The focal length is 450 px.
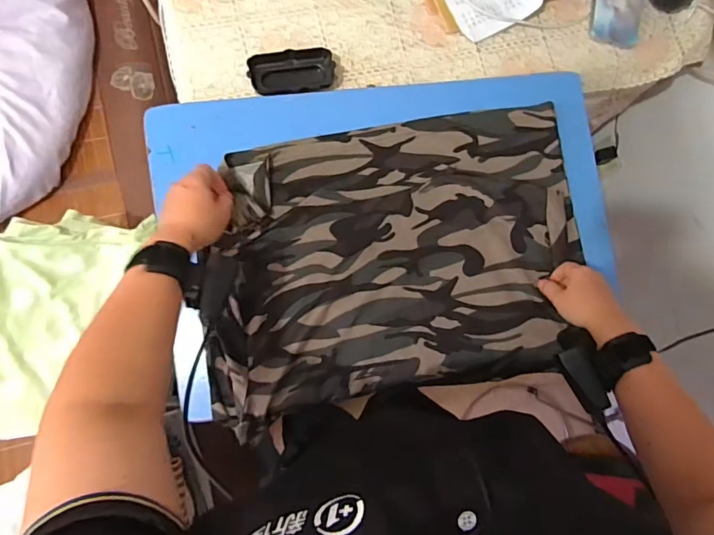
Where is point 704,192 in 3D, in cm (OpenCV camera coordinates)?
(66.3, -14.4, 79.8)

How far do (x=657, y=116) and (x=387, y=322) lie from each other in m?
0.77

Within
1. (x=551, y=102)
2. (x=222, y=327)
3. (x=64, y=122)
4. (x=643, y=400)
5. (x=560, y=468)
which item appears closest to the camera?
(x=560, y=468)

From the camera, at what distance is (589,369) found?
45.6cm

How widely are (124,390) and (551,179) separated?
55.7 cm

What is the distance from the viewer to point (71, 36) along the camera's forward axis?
892mm

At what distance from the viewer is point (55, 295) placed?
28.55 inches

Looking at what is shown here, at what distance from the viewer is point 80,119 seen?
927 mm

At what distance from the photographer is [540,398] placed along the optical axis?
131.0 cm

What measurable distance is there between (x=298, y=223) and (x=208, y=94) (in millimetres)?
217

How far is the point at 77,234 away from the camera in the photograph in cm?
74.4

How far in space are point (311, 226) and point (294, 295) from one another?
91mm

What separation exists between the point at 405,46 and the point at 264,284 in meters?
0.40

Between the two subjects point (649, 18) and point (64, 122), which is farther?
point (64, 122)

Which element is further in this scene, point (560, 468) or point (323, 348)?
point (323, 348)

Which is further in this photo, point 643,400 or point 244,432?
point 244,432

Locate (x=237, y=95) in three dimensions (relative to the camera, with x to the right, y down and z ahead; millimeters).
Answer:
(-158, -231, 618)

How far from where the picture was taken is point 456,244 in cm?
59.6

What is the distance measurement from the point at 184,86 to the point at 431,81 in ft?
1.11

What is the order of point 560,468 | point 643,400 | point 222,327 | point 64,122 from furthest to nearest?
point 64,122 > point 222,327 > point 643,400 > point 560,468

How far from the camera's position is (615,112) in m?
0.87

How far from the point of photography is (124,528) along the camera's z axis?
24.3 centimetres

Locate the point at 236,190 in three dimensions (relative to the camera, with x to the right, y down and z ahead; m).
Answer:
(-0.149, -0.097, 0.578)
